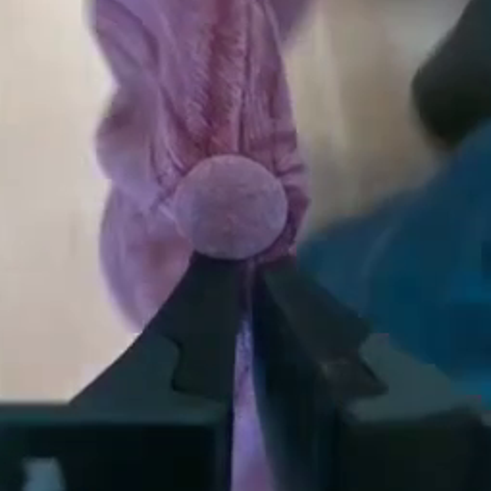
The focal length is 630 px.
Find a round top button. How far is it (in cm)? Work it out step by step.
Location: (230, 206)
Endpoints: (172, 206), (287, 206)
Size in the image = 287 - 172 = 115 px
Real size ~ 1.9 cm
Distance = focal length * real size / size in the image = 630 * 1.9 / 115 = 10.4 cm
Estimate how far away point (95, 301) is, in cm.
35.0
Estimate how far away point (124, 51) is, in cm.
13.0
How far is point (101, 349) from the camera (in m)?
0.34
